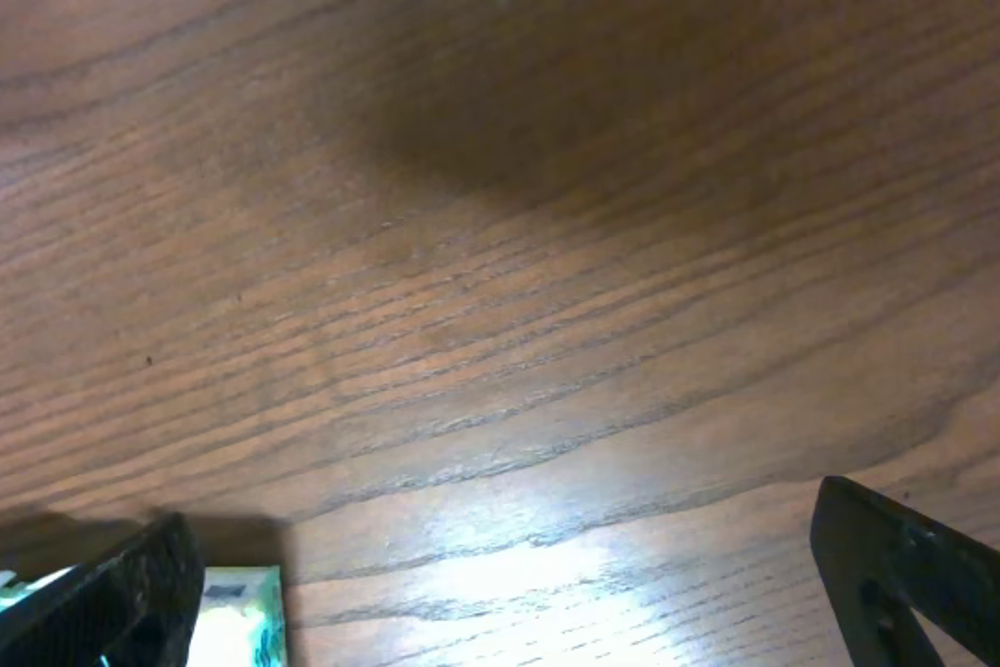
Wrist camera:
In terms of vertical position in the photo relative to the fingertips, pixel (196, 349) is further up.
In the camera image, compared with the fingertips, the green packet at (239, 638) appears lower.
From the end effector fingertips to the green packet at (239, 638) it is 4.8 inches.
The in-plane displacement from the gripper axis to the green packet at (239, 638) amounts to 2.9 inches left and 3.3 inches down.
